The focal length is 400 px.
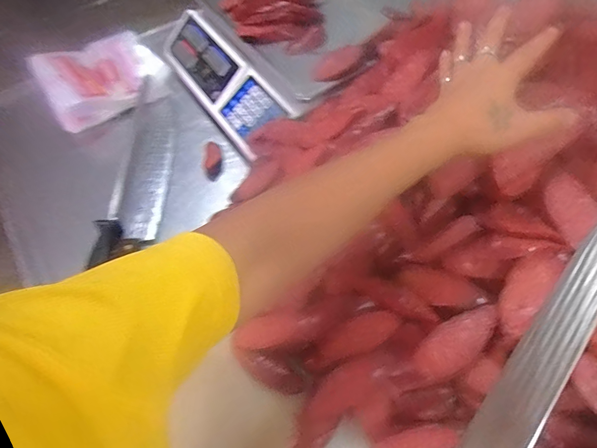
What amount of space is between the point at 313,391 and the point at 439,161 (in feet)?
0.86

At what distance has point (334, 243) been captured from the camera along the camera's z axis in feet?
1.02

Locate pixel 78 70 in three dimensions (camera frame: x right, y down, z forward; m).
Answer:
(-0.361, -0.253, 0.657)

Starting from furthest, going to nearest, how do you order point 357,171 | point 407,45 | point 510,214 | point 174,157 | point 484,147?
point 174,157 → point 407,45 → point 510,214 → point 484,147 → point 357,171

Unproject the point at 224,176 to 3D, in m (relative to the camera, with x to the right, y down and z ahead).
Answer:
(-0.113, -0.072, 0.609)

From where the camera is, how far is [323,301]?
0.43 meters

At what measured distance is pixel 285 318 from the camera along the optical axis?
43.5cm

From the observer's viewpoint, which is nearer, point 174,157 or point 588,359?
point 588,359

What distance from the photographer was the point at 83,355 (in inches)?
7.65

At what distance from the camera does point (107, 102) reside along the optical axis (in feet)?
2.10

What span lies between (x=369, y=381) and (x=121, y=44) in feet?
2.28

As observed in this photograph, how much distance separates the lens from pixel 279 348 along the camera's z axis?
433 mm

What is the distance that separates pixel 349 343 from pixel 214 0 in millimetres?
639

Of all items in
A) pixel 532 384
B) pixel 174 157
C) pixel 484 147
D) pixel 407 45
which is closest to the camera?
pixel 532 384

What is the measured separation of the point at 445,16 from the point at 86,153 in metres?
0.60

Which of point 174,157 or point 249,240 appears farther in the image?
point 174,157

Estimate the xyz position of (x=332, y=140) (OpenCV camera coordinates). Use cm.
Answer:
(4.3, -10.6, 50.5)

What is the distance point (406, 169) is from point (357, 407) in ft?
0.79

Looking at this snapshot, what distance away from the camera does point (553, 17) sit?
0.41 m

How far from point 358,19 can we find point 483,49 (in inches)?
18.82

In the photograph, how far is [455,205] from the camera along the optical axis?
40.8 centimetres

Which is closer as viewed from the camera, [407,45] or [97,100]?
[407,45]

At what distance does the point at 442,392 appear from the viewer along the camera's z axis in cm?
37.3
